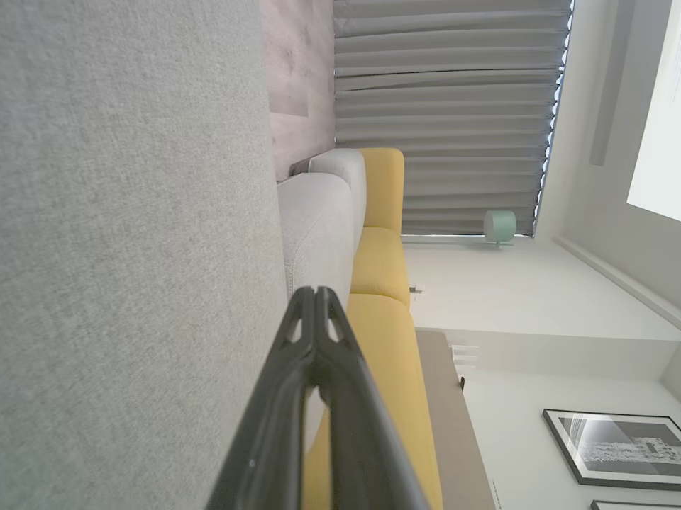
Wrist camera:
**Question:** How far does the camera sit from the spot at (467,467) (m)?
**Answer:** 1.19

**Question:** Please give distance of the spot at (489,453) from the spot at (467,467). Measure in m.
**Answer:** 0.45

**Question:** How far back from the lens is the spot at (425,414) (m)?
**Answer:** 1.10

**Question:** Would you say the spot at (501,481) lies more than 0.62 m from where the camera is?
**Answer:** yep

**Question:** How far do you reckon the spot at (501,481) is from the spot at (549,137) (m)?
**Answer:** 3.13

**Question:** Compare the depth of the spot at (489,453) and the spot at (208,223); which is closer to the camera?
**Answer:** spot at (208,223)

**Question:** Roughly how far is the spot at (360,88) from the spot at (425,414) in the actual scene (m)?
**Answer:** 3.12

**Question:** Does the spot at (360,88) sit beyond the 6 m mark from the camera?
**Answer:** nope

